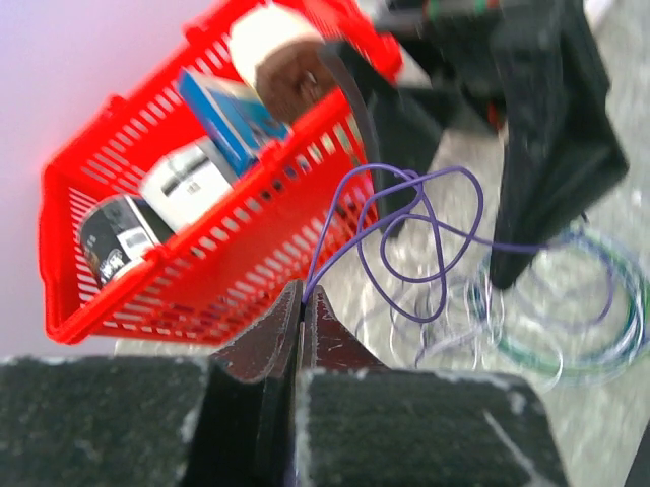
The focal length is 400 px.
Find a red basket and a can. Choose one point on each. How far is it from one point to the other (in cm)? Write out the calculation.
Red basket: pixel (199, 286), depth ≈ 45.3 cm
Can: pixel (120, 228), depth ≈ 41.9 cm
Offset in the image plane ≈ 9.8 cm
Depth offset = 45.3 - 41.9 = 3.4 cm
Straight-line distance = sqrt(offset in the image plane^2 + depth offset^2) = sqrt(9.8^2 + 3.4^2) = 10.4 cm
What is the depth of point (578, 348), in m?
0.393
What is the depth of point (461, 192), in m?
0.521
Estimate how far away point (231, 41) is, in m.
0.553
